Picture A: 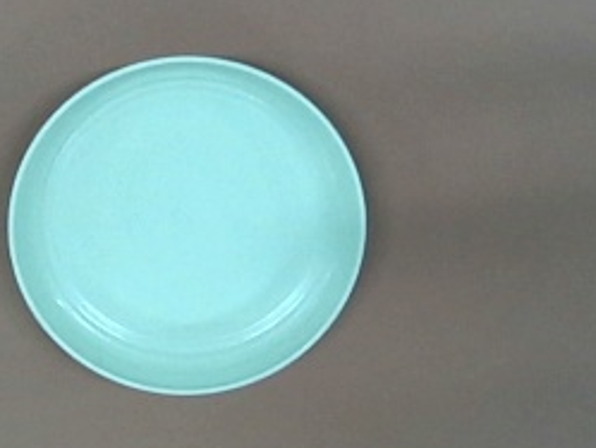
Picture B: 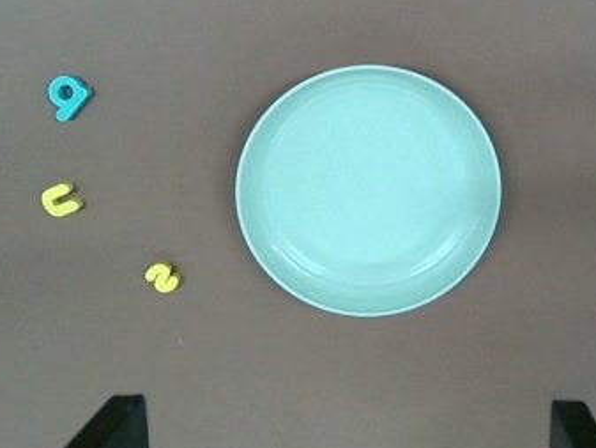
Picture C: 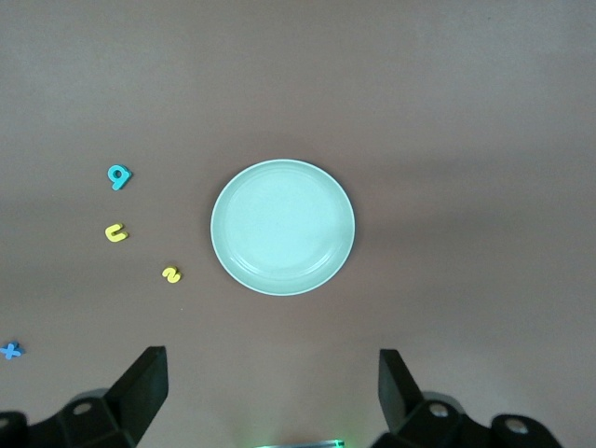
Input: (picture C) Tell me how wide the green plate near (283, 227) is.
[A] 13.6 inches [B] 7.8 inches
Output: [B] 7.8 inches
